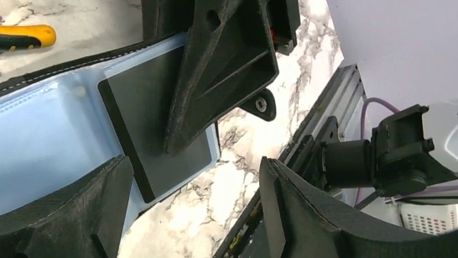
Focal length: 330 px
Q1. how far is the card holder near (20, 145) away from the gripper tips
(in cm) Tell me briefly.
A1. I estimate 7.8 centimetres.

